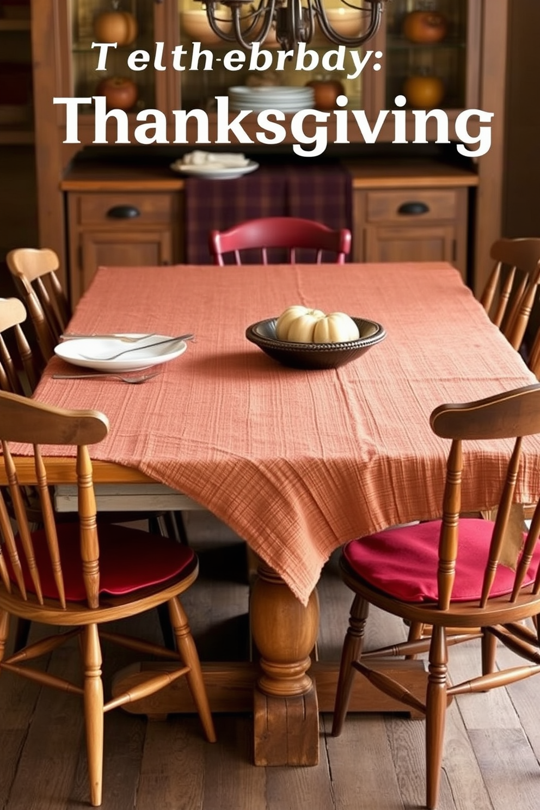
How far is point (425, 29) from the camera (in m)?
4.562
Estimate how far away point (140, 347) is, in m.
2.523
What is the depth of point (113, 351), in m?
2.473
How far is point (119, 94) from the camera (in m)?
4.559
